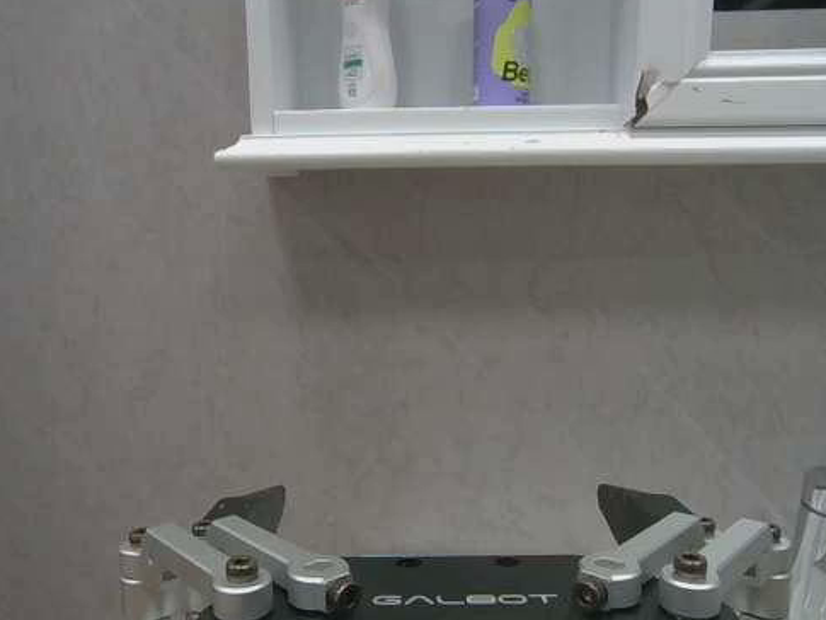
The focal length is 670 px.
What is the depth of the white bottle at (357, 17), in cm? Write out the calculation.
Real size ≈ 3.8 cm
Opposite edges: (339, 17), (389, 17)
Size in the image = 389 - 339 = 50 px
Distance = focal length × real size / size in the image = 670 × 3.8 / 50 = 50.9 cm
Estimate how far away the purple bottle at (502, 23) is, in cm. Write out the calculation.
Real size ≈ 4.2 cm
Opposite edges: (474, 23), (530, 23)
Size in the image = 530 - 474 = 56 px
Distance = focal length × real size / size in the image = 670 × 4.2 / 56 = 50.2 cm
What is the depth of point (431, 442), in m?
0.643
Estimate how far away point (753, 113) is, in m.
0.458
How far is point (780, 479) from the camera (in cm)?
61.7
